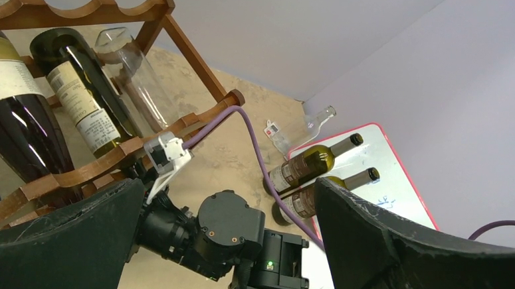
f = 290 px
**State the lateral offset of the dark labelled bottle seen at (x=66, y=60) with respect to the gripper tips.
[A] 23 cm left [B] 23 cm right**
[A] 23 cm left

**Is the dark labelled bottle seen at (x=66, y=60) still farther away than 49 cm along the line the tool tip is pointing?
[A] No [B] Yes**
[A] No

